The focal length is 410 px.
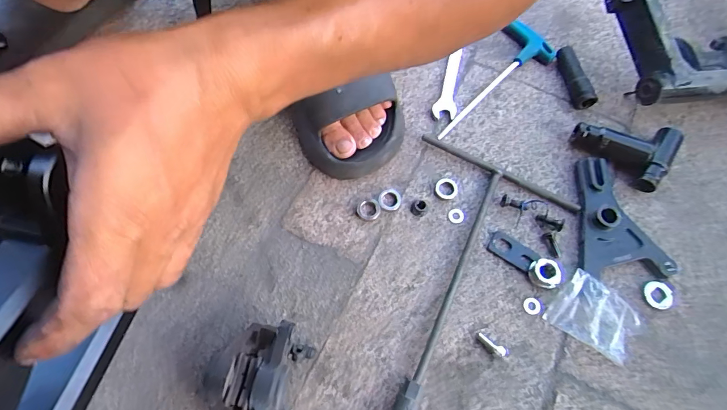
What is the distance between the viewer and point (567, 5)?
0.535m

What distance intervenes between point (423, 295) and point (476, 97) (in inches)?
9.34

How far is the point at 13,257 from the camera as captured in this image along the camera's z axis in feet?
0.563

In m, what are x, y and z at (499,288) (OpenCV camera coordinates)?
(0.134, 0.082, 0.400)

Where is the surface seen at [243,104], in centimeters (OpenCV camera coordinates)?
(-5.3, -4.5, 18.0)

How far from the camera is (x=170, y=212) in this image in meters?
0.165

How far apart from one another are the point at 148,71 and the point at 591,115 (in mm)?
478

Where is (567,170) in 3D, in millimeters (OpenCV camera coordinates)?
(225, -38, 448)

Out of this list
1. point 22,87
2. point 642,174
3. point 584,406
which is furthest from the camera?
point 642,174

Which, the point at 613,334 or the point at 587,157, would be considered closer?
the point at 613,334

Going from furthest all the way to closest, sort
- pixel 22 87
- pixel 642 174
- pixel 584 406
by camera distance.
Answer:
pixel 642 174 → pixel 584 406 → pixel 22 87

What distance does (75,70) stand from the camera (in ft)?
0.483

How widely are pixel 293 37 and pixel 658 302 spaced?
0.423 m

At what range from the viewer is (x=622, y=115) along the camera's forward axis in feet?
1.573

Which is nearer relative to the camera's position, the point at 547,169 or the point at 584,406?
the point at 584,406

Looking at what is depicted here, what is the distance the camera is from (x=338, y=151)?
423 millimetres

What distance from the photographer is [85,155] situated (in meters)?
0.146

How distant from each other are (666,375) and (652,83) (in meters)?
0.291

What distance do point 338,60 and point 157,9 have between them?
0.430m

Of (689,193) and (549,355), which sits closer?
(549,355)

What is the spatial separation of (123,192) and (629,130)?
1.653ft

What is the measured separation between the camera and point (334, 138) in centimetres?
42.3

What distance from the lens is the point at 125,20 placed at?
497 millimetres
